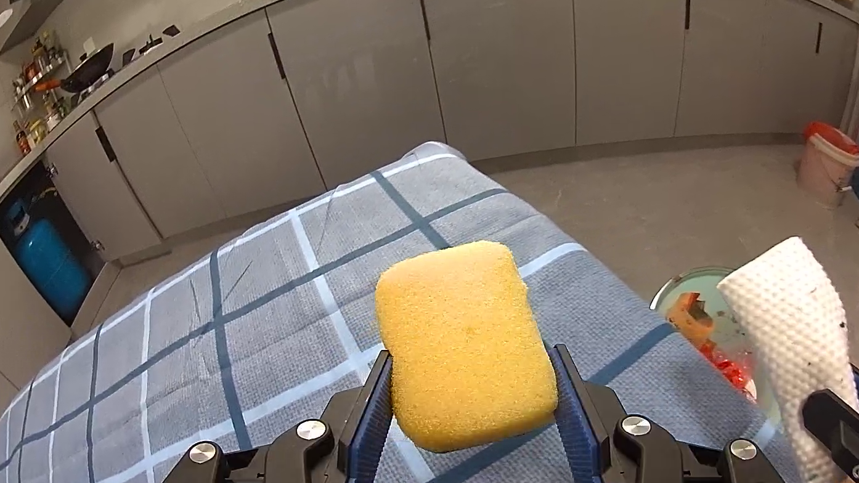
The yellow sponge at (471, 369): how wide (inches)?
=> About 1.8 in.
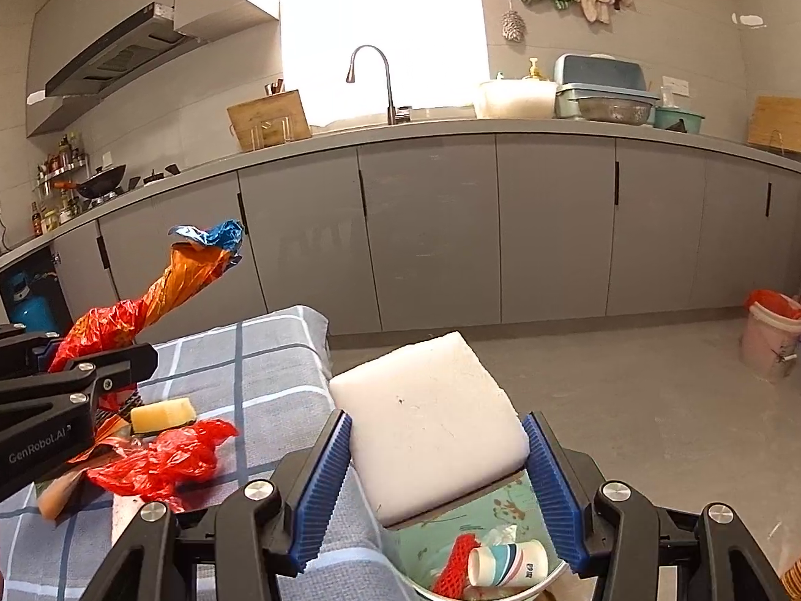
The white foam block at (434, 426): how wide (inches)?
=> About 2.1 in.
